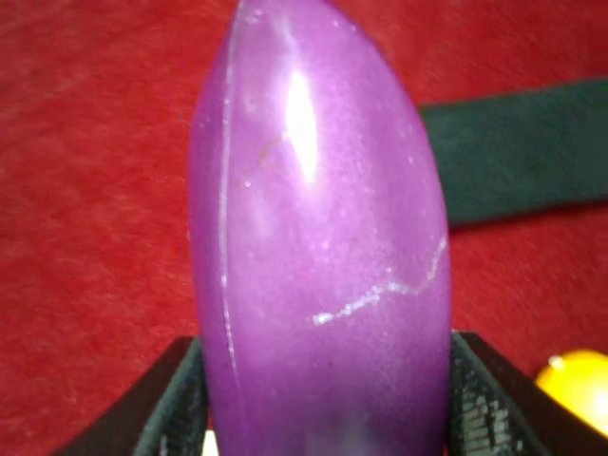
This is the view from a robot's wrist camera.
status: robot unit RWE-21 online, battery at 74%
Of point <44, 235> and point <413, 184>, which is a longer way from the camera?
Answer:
point <44, 235>
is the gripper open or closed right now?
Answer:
open, around something
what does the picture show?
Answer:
a shiny purple eggplant-like object sits between dark gripper fingers above a red surface, with a dark green strip and part of something yellow nearby.
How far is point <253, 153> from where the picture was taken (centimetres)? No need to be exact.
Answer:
9
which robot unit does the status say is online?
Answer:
the unit online is RWE-21.
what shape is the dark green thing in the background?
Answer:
a long flat strip
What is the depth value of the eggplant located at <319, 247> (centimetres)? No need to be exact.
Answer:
9
